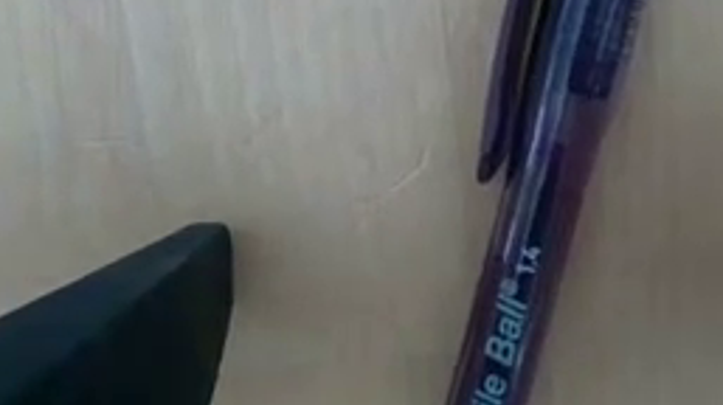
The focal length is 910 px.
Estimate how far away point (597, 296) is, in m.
0.107
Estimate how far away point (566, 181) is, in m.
0.099
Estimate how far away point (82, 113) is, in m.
0.106
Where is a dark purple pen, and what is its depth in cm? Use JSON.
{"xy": [549, 136], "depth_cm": 9.8}
